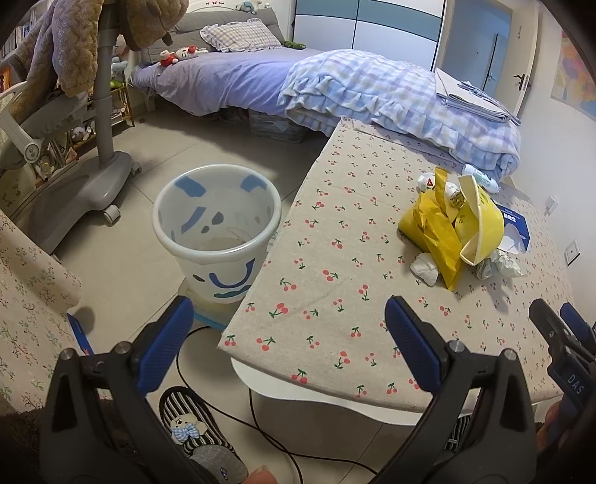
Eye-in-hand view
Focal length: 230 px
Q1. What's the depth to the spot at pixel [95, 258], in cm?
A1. 54.7cm.

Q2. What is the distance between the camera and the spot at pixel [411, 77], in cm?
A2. 44.7cm.

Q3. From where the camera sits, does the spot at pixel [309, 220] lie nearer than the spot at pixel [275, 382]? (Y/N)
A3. N.

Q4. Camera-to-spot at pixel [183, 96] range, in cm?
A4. 94.7cm.

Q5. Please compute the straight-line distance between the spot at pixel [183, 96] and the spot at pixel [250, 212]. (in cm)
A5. 98.9cm.

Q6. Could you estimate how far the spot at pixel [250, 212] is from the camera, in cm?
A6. 41.2cm.

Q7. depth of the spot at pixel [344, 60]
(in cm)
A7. 49.7cm.

